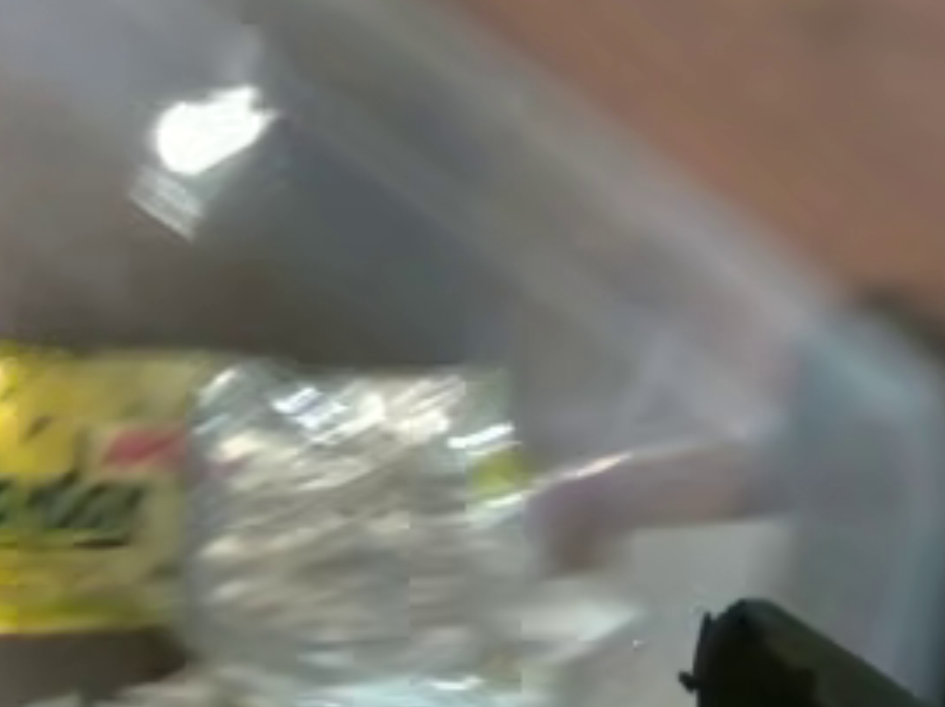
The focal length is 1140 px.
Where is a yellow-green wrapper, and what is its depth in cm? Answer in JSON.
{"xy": [12, 502], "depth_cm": 18.9}
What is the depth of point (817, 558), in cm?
19.4
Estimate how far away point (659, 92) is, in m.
0.326
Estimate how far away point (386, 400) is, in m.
0.202
